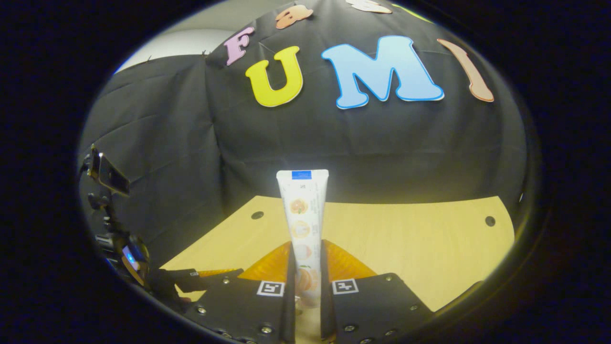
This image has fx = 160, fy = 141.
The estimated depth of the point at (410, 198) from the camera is 44.1cm.
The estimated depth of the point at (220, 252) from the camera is 37.8cm.
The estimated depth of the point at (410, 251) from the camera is 26.1cm.
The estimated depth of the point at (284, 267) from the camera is 8.9cm.
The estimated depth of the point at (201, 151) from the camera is 78.4cm.
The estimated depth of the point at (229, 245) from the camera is 41.1cm.
